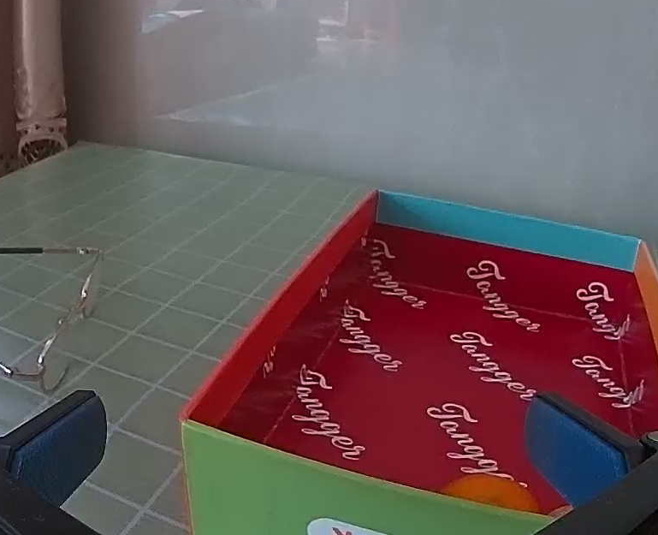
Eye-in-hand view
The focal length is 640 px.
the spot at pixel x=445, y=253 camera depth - 37 centimeters.
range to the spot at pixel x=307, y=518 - 17 centimeters.
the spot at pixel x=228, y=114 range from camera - 63 centimeters.
